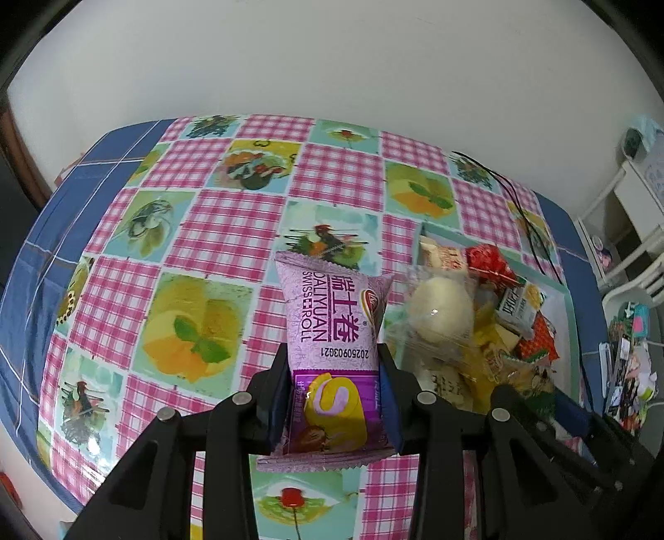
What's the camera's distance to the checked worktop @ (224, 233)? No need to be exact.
0.27 metres.
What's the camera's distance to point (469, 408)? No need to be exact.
0.20 metres.
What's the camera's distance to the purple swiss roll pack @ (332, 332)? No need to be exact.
0.10 metres.
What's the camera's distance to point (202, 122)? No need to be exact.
0.37 metres.
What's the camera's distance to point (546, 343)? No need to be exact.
0.22 metres.
